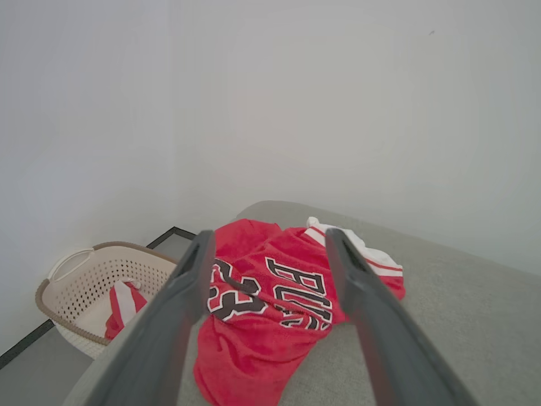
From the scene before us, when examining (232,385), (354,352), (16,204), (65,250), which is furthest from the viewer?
(65,250)

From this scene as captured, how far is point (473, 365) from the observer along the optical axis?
0.930 feet

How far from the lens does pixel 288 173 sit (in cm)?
71.1

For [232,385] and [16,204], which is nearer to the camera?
[232,385]

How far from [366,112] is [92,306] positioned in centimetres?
80.0

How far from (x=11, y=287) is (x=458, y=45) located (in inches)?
38.55

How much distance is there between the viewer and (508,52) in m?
0.47

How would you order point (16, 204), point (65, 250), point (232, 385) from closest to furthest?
1. point (232, 385)
2. point (16, 204)
3. point (65, 250)

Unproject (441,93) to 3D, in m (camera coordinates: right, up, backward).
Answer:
(0.333, 0.213, -0.528)

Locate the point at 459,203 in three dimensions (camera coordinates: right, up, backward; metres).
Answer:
(0.419, -0.002, -0.609)

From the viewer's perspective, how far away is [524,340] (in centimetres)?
31.2

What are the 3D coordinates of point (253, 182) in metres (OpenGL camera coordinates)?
(-0.046, 0.055, -0.761)

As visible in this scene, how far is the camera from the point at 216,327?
0.27 metres

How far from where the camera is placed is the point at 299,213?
546 mm

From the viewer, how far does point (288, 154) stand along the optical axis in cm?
68.7

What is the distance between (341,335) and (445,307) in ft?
0.49

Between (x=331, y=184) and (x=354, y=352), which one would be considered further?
(x=331, y=184)

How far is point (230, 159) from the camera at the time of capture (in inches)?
29.78

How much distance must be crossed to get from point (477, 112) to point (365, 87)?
0.719 ft

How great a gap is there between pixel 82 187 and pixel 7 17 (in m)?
0.34

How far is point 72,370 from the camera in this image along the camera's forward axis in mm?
571

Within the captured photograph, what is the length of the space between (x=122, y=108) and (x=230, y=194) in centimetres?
34.7
